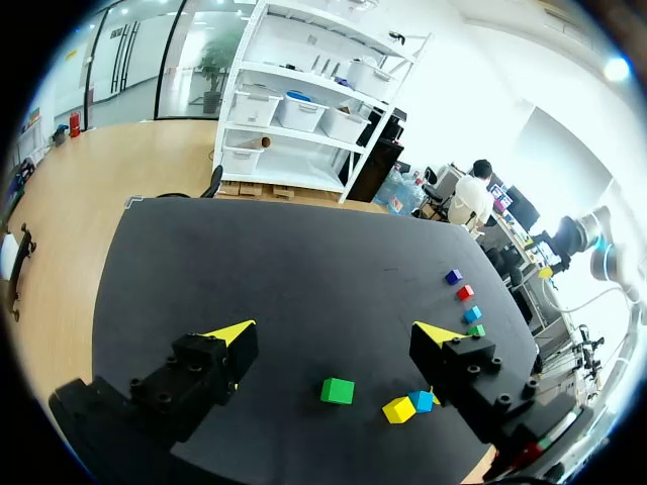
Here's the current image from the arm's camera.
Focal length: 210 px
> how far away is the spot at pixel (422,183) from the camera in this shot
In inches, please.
Close to 89.8 inches.
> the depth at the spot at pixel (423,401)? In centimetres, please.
It's roughly 22.9 centimetres from the lens.
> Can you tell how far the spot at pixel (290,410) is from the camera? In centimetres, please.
Around 19.8 centimetres.
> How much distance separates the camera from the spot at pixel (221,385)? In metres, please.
Maybe 0.061 metres.
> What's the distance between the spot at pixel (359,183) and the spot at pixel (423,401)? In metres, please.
About 1.969 metres apart.
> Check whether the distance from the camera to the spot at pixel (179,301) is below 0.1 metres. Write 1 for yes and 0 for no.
0
